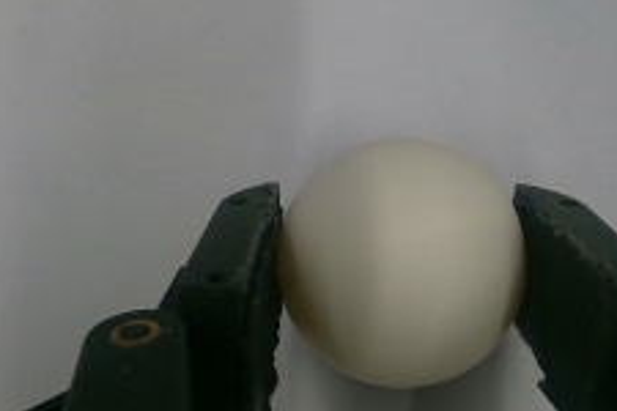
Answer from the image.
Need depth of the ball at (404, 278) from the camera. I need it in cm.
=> around 7.4 cm
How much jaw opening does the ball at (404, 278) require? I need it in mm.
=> around 33 mm
